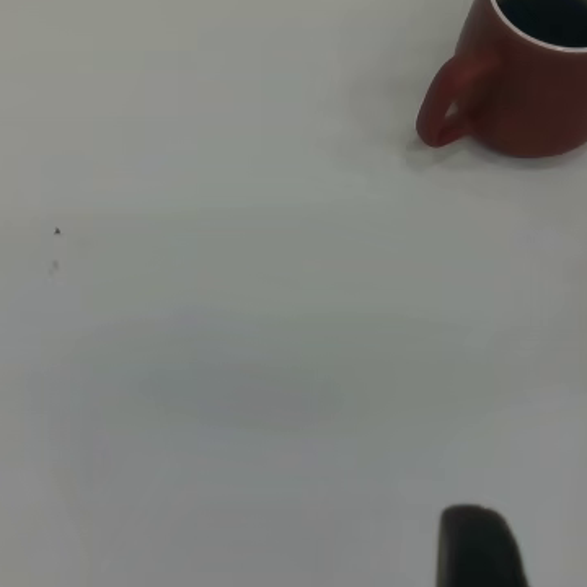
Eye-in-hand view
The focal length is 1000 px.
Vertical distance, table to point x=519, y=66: 77 millimeters.
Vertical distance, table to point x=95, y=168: 0 millimeters.
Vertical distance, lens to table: 465 millimeters.
